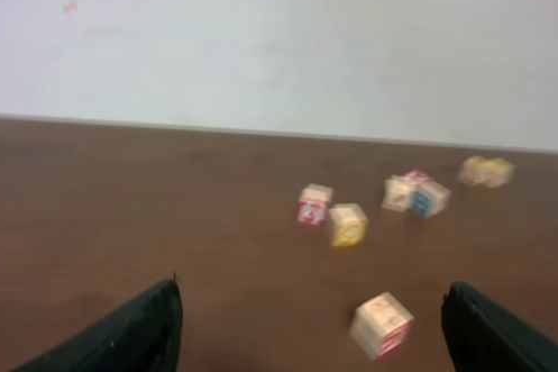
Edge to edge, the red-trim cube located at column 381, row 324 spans 47 millimeters.
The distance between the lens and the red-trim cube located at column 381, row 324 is 274 millimeters.
